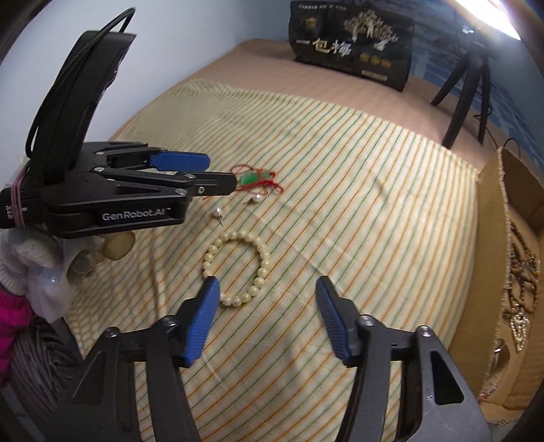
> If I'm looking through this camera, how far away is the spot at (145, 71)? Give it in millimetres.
304 millimetres
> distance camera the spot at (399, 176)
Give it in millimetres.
177 millimetres
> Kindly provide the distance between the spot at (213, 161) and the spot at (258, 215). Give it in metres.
0.092 metres
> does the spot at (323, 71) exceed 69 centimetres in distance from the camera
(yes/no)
no
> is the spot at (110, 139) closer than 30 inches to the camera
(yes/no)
yes
